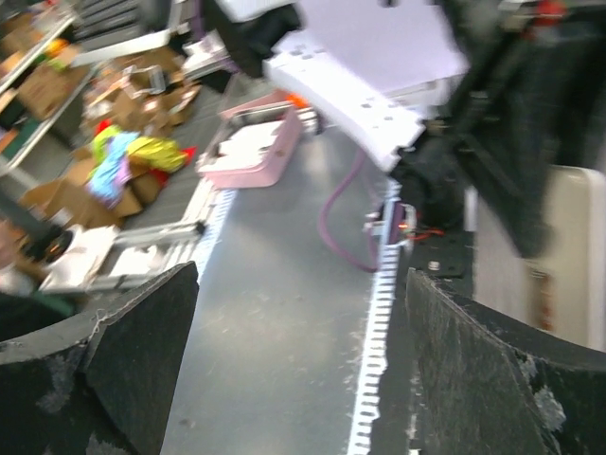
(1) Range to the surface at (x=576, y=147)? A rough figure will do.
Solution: 22 cm
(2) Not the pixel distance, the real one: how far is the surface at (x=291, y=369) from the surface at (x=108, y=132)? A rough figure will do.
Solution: 274 cm
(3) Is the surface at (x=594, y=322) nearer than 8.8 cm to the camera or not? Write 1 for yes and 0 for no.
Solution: 0
